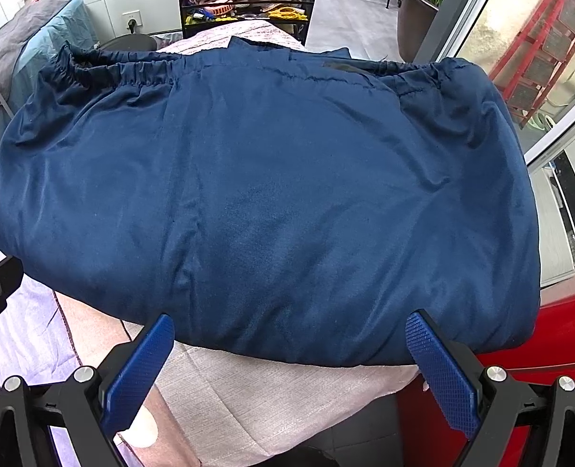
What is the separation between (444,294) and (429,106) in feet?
0.526

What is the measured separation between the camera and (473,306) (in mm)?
164

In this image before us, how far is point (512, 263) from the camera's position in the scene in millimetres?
160

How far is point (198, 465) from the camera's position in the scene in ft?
0.792

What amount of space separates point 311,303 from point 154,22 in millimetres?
1068

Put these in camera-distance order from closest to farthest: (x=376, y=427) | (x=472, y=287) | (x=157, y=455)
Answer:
(x=472, y=287) < (x=157, y=455) < (x=376, y=427)

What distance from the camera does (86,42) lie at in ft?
1.902

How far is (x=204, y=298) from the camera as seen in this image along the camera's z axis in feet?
0.576

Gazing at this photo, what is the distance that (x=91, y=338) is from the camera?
0.908 ft

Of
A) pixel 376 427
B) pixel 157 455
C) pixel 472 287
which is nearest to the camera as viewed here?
pixel 472 287

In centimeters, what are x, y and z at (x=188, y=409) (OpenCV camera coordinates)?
(-10.9, 19.4, 26.8)

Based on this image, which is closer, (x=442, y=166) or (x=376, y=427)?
(x=442, y=166)

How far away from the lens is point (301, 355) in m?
0.180

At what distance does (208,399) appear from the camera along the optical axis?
0.275 metres

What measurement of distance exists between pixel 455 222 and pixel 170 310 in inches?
8.22

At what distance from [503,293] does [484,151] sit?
10.9 centimetres

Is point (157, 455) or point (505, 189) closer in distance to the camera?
point (505, 189)

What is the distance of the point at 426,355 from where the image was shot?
93mm

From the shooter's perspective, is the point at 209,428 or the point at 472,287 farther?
the point at 209,428

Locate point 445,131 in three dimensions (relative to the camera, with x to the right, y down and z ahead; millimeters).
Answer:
(134, -86, 213)

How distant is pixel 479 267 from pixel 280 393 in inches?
9.05

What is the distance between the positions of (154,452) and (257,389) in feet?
0.484

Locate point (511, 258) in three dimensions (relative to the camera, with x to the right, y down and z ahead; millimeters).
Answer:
(156, 18, 161)
